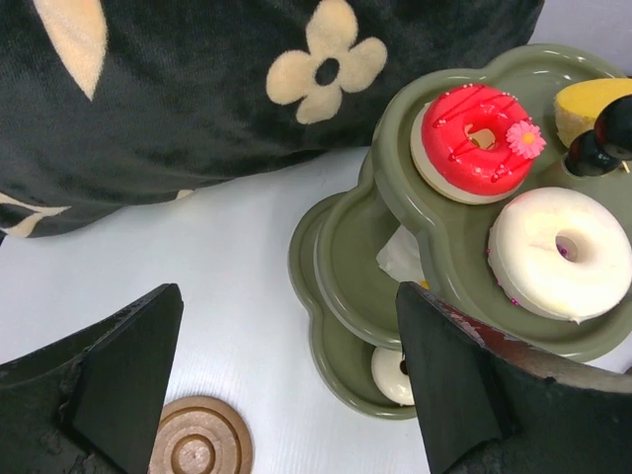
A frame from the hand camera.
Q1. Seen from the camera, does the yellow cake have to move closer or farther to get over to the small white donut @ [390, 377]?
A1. farther

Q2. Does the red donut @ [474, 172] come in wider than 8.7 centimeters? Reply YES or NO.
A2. NO

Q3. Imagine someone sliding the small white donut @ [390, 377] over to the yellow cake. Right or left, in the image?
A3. right

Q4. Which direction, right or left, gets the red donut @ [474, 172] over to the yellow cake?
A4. right

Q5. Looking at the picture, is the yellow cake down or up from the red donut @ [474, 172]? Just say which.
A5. up

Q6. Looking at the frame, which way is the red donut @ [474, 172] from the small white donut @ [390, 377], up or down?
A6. up

